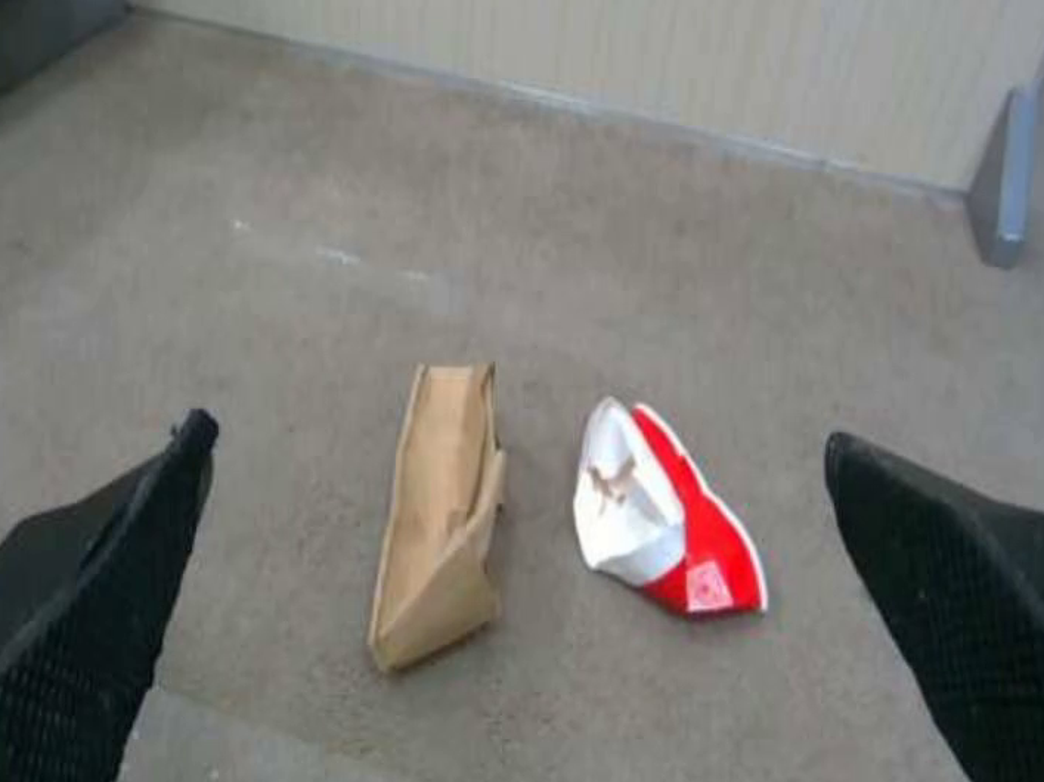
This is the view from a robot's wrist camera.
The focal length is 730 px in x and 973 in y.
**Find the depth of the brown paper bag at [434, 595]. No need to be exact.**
roughly 43 cm

